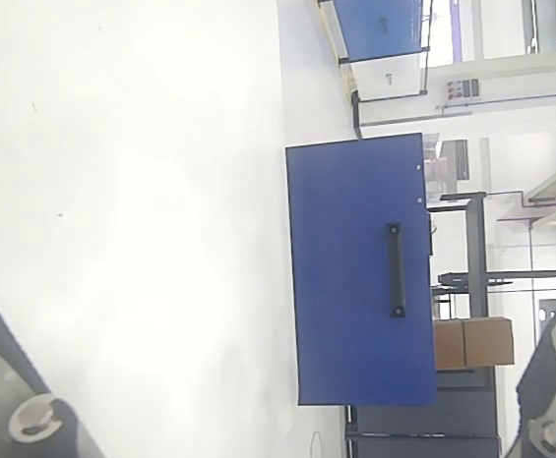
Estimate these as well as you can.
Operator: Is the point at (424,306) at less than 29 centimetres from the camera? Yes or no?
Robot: no
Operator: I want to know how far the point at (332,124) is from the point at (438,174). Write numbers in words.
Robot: two hundred sixty-nine centimetres
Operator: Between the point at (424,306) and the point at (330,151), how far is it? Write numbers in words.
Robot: twenty-six centimetres
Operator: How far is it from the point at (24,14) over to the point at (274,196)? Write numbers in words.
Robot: thirty-nine centimetres
